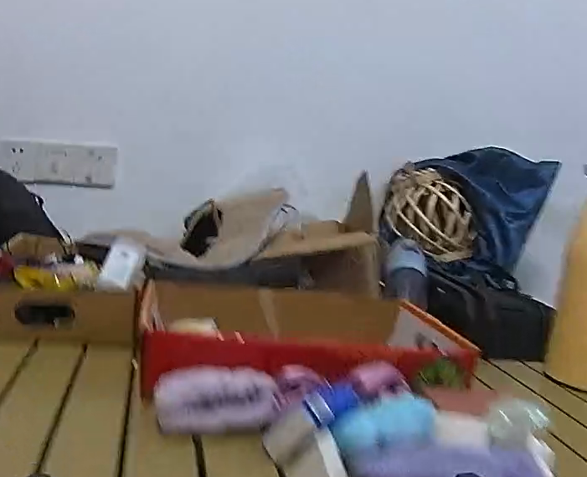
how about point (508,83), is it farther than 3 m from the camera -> no
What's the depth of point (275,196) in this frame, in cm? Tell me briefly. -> Seen from the camera, point (275,196) lies at a depth of 107.5 cm.
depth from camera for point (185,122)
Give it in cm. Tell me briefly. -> The distance between the lens and point (185,122) is 126.1 cm.
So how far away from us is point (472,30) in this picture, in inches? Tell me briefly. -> The range from the camera to point (472,30) is 53.7 in.
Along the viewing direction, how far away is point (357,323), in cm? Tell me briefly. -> In camera coordinates, point (357,323) has a depth of 78.7 cm.
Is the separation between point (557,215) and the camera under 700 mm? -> no
